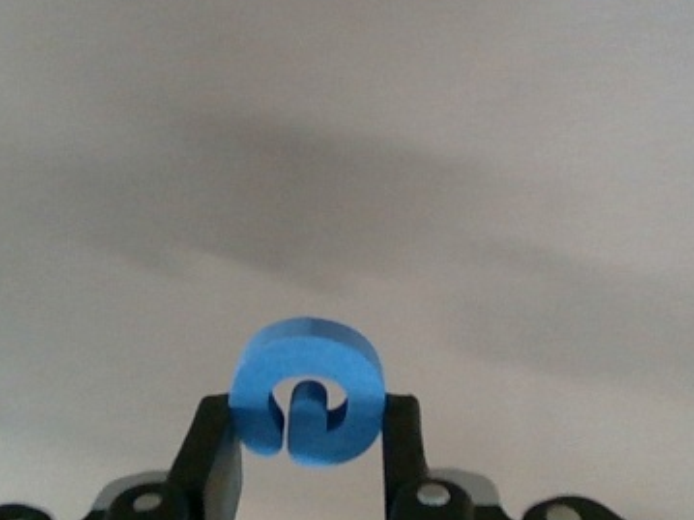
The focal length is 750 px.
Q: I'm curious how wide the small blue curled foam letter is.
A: 3.0 cm.
